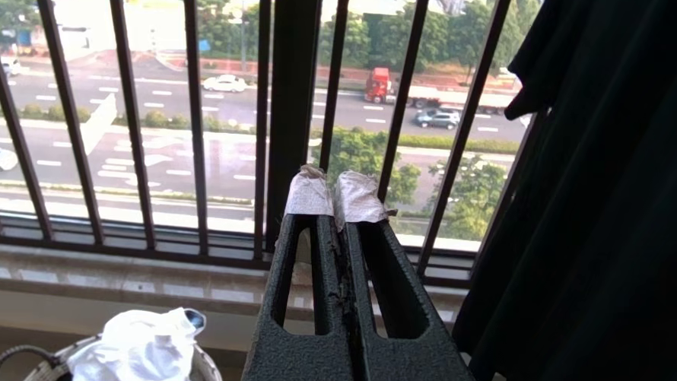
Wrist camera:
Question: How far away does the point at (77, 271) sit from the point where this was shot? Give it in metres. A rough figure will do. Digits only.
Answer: 1.2

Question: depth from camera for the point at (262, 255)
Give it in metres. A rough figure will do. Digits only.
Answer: 1.3

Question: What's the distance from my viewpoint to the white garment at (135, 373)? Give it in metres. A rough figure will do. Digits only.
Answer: 0.8

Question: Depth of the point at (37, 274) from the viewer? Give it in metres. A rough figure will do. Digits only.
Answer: 1.2

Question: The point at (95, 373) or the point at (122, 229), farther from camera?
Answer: point at (122, 229)

